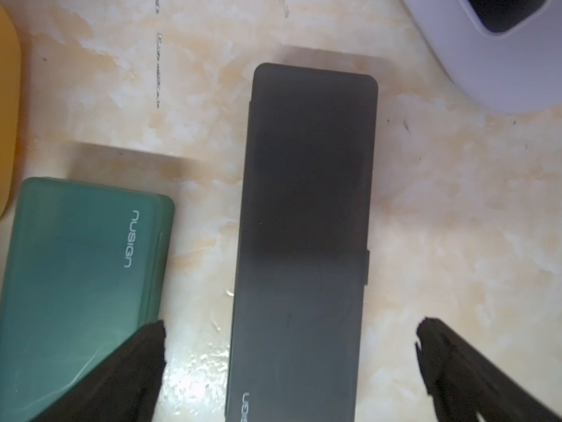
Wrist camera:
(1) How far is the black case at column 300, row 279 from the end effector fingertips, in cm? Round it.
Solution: 5
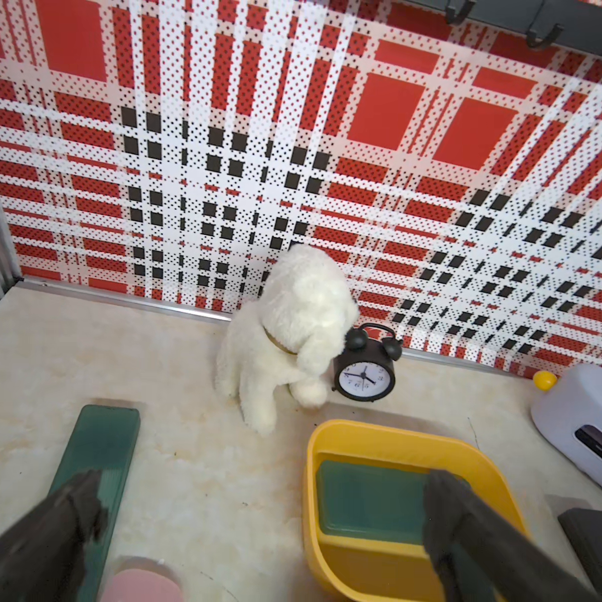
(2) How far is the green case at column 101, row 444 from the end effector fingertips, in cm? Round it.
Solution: 35
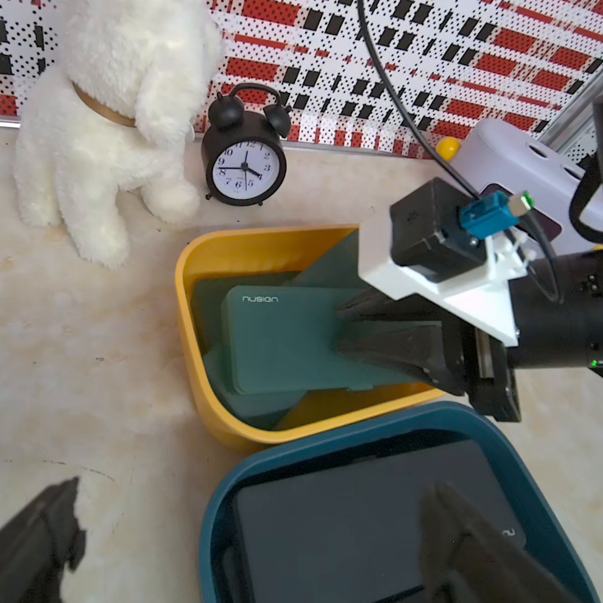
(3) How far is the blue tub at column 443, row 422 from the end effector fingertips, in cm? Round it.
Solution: 27
